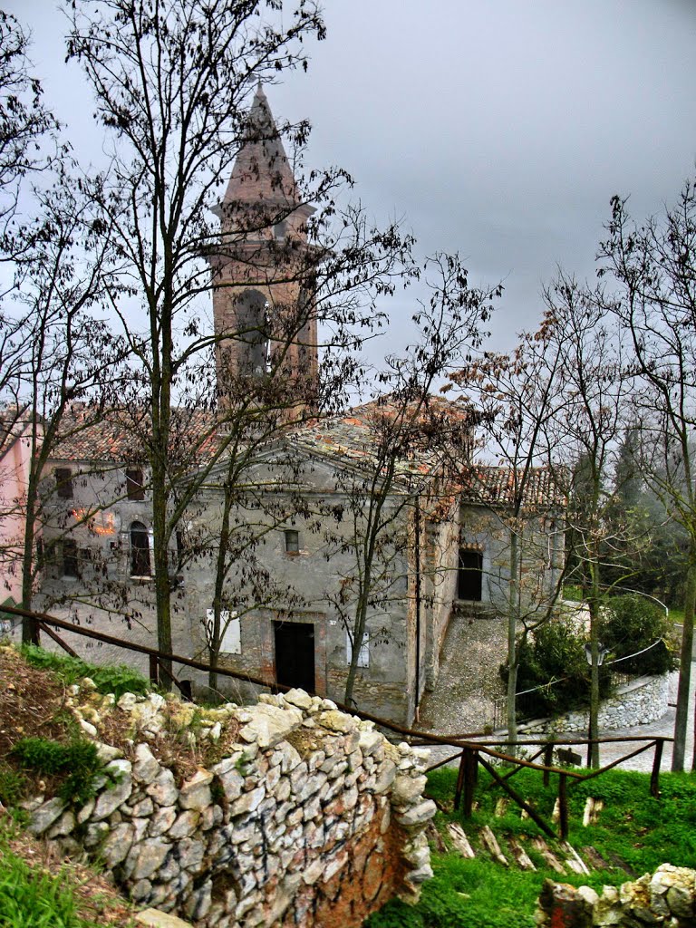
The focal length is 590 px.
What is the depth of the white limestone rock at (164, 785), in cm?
370.9
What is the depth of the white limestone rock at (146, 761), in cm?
371.5
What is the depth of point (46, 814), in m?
3.268
